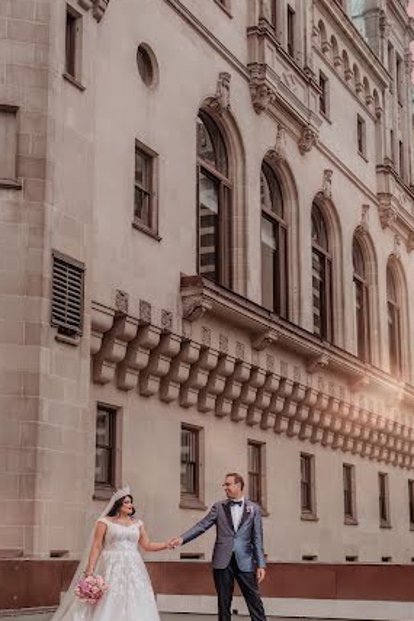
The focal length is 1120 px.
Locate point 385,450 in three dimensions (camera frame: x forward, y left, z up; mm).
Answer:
(42190, -6652, -5212)

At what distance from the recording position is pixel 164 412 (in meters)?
25.7

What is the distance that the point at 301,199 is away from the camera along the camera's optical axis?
34.8 m

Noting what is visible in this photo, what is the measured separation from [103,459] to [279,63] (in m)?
15.0

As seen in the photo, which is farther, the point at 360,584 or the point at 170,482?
the point at 170,482

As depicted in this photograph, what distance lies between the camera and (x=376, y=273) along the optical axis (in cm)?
4251

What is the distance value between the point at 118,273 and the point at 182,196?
4.21m

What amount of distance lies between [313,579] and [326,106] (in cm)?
2353

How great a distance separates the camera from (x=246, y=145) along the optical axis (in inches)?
1211

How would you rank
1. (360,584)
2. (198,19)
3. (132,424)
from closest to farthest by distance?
1. (360,584)
2. (132,424)
3. (198,19)

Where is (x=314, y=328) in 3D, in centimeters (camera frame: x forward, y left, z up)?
(3535, -337, -57)

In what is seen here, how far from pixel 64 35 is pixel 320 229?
58.8 feet

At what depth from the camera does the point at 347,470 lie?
38.9 meters

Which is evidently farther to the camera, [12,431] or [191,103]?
[191,103]

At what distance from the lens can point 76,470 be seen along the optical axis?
66.1 ft

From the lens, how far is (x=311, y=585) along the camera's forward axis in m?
19.1

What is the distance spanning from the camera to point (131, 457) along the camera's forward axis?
23927 mm

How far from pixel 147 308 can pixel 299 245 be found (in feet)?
36.5

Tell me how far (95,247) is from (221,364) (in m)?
6.17

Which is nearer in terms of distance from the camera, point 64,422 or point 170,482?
point 64,422

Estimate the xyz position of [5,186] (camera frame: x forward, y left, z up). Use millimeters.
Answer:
(20018, 3619, 2224)

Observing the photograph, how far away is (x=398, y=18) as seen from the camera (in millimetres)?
50555

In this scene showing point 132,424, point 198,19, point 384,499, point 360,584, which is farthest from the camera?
point 384,499
